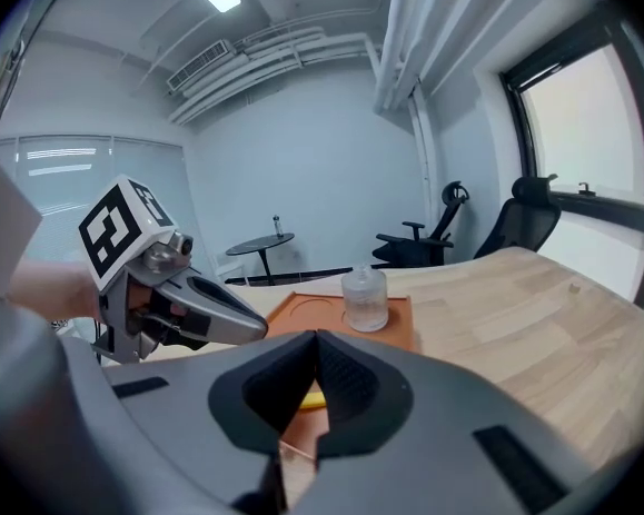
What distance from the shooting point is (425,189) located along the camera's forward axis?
1475 millimetres

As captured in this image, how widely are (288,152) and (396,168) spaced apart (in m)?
1.305

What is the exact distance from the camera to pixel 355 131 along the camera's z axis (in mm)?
1645

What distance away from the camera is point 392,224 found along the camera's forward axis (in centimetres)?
193.9

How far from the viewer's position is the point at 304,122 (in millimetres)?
1675

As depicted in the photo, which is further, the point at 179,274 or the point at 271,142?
the point at 271,142

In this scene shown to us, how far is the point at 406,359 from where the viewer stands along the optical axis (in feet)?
0.230

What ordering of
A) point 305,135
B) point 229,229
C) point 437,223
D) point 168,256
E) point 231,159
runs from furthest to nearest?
point 229,229, point 231,159, point 305,135, point 437,223, point 168,256

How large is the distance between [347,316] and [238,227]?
93.29 inches

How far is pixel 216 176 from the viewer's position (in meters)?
2.004

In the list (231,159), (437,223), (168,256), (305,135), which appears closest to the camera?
(168,256)

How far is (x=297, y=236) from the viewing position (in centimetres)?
216.7

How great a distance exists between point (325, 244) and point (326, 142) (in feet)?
4.089

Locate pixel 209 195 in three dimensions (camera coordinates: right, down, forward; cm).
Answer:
(-166.2, -91.1, 210.1)

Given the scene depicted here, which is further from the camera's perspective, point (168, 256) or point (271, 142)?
point (271, 142)

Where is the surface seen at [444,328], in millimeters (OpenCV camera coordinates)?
(238, 141, 278)

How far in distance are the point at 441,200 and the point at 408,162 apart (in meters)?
0.651

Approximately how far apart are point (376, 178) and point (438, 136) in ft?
2.660

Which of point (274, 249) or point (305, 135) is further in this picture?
point (274, 249)

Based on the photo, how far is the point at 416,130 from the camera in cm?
130.8

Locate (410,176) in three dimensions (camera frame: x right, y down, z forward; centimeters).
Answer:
(104.6, -93.2, 171.7)

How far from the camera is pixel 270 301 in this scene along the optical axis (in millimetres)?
514

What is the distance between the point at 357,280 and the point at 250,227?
226.9 centimetres
